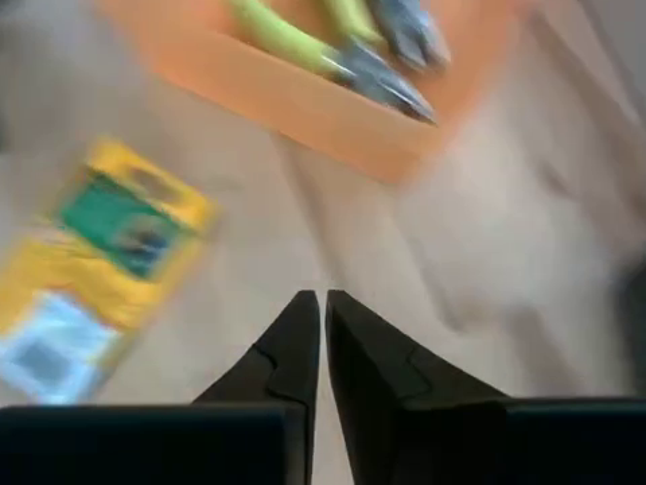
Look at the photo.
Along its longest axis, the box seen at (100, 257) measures 121 mm.
